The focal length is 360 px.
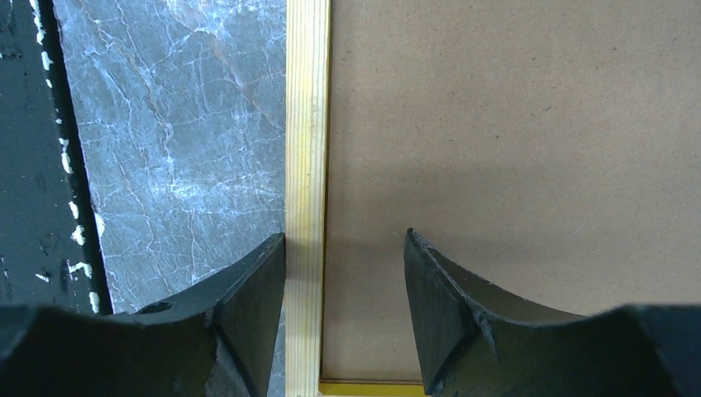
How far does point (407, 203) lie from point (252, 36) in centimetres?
9.2

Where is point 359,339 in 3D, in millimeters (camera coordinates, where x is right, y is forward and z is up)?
(5, 167, -65)

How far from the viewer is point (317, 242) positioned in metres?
0.146

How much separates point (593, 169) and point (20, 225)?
0.251 m

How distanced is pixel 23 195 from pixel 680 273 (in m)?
0.296

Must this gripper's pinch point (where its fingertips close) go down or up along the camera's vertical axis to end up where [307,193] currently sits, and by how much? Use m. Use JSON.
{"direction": "up", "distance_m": 0.019}

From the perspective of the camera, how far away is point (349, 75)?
0.450ft

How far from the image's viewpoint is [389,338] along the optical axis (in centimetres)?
16.7

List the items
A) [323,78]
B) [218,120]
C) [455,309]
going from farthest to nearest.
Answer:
[218,120] → [323,78] → [455,309]

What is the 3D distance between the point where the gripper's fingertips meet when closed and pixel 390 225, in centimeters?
2.0

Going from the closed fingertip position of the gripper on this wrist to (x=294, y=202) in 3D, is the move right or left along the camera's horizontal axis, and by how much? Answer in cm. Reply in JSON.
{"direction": "left", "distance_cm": 2.0}

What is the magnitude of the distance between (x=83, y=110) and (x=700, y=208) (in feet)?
0.870

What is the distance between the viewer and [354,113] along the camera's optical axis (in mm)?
141

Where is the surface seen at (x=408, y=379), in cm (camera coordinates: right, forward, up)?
(2.9, 17.3, -8.7)

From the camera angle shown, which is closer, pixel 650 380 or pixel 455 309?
pixel 650 380

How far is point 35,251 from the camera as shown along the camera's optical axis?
6.43 inches

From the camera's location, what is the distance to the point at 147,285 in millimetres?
169

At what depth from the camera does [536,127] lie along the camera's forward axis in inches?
5.60

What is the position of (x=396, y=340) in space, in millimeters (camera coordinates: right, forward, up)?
(22, 167, -66)

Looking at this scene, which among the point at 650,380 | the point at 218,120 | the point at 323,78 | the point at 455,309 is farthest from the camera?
the point at 218,120

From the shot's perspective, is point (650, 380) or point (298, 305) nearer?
point (650, 380)

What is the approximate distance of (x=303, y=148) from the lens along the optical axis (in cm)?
13.5

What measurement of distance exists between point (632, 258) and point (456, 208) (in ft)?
0.275

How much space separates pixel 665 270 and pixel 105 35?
0.259 metres

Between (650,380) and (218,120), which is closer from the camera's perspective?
(650,380)

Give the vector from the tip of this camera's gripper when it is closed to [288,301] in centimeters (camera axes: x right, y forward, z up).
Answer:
(-2.4, 0.3, -2.7)

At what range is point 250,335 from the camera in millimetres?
93
